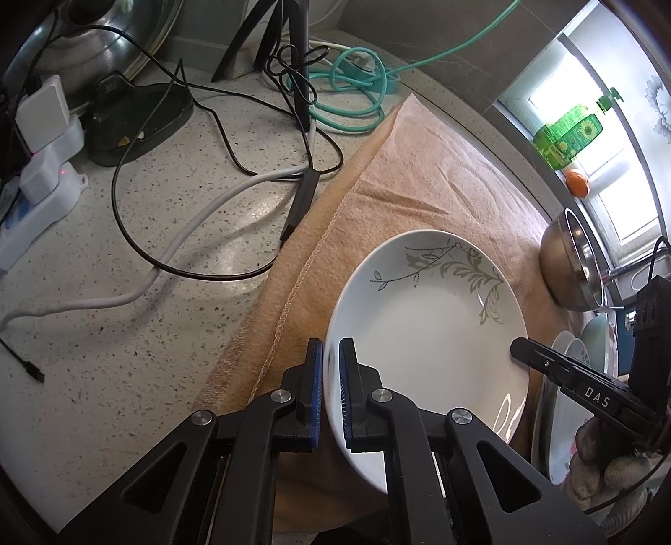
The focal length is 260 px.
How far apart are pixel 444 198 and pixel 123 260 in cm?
28.5

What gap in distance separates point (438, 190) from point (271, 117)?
194 millimetres

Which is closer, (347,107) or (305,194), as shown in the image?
(305,194)

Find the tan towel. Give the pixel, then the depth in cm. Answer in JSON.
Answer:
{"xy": [420, 168], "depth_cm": 23.0}

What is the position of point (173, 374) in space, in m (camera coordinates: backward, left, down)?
(-0.136, 0.101, 0.061)

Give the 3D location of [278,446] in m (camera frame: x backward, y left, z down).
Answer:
(-0.063, 0.015, 0.049)

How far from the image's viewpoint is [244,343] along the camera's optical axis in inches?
4.94

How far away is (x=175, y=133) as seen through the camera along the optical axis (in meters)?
0.195

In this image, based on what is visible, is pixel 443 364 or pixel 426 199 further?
pixel 426 199

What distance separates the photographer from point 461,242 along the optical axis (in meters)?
0.172

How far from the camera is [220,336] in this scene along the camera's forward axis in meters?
0.155

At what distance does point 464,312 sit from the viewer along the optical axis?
0.607 ft

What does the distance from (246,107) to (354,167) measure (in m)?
0.161

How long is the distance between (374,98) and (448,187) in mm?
201

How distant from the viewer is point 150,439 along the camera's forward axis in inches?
4.45

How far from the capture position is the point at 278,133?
0.234 metres

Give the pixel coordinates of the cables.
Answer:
(210, 210)

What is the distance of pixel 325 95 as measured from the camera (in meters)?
0.290

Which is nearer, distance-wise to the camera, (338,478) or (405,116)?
(338,478)
